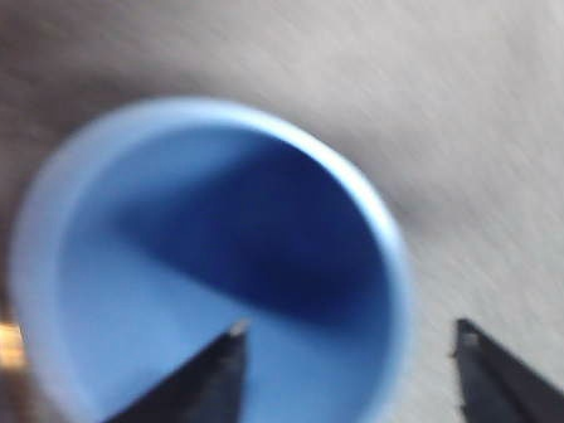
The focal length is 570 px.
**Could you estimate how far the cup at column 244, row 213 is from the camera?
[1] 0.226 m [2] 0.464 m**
[1]

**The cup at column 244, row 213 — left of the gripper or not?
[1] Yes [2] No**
[1]

